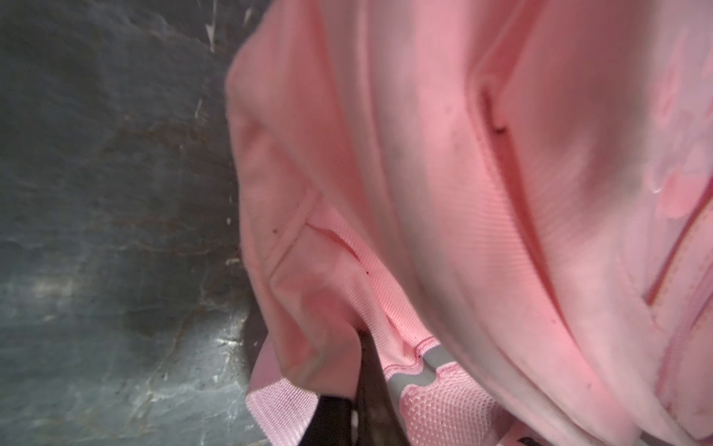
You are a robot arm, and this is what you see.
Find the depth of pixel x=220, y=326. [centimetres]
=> approximately 9 cm
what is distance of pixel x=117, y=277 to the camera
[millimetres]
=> approximately 76 mm
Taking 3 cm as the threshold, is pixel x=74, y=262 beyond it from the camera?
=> yes
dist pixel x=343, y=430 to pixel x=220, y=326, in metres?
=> approximately 0.06 m
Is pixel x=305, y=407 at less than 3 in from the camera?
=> no
